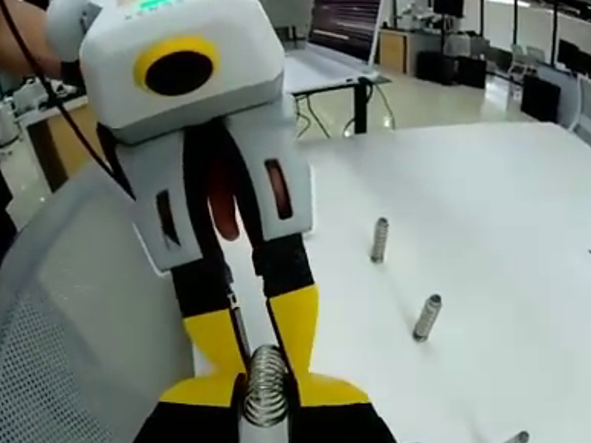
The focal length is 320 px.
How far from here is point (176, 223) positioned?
0.428ft

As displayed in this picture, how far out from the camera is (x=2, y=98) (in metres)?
3.565

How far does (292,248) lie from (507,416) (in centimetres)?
26.6

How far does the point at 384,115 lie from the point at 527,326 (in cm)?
305.0

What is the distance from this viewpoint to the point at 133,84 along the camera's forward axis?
9.1 cm

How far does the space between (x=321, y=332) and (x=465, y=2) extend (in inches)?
254.69

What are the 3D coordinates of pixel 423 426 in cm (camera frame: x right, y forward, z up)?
(11.3, 21.5, -16.8)

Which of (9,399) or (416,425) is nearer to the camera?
(9,399)

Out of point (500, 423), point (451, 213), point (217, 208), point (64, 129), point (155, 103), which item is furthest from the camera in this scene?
point (64, 129)

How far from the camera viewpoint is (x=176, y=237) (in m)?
0.130

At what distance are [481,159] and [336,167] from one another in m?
0.326

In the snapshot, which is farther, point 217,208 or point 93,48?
point 217,208

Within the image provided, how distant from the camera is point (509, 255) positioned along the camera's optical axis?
1.210 ft

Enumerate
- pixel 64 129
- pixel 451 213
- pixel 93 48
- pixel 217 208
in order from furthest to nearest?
pixel 64 129
pixel 451 213
pixel 217 208
pixel 93 48

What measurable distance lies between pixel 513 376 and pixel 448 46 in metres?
5.476

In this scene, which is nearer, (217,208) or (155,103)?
(155,103)

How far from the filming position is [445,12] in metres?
4.011

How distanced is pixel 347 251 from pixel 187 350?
8.76 inches

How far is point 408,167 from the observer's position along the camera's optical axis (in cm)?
56.7

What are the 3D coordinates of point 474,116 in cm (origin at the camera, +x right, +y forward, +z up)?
(205.5, 314.6, 118.5)

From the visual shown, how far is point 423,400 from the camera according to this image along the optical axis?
23.5 centimetres

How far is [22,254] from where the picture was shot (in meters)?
0.185

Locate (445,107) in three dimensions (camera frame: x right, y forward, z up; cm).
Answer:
(179.0, 336.8, 133.5)
